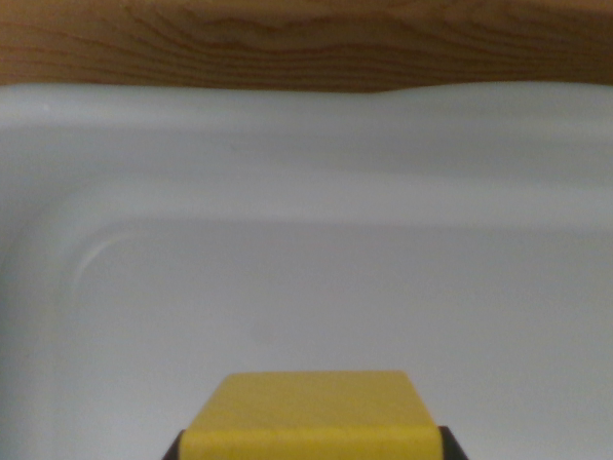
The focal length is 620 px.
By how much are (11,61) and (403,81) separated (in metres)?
0.234

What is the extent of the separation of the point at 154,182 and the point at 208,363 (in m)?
0.111

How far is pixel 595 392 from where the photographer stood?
36.5 cm

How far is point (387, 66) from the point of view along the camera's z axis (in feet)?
1.236

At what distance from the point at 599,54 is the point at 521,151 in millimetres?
142

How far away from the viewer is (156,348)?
372 millimetres

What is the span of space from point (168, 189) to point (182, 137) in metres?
0.104

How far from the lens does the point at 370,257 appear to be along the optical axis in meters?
0.369

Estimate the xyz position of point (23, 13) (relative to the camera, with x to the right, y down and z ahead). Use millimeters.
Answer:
(-167, -128, 378)

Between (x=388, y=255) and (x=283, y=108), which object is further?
(x=388, y=255)

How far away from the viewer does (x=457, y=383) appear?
1.205ft

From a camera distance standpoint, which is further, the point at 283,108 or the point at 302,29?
the point at 302,29

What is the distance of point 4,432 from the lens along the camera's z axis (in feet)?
1.203

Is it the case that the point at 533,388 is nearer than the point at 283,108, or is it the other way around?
the point at 283,108

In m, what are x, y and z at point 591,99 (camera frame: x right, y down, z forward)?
(0.114, -0.052, 0.251)

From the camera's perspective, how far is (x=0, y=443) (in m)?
0.366

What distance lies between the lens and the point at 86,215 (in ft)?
1.209

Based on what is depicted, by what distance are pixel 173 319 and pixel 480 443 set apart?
0.636 ft

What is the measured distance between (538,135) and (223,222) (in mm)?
187

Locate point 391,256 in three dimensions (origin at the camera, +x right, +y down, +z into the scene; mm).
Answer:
(50, 15, 369)

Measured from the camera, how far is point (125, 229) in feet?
1.219
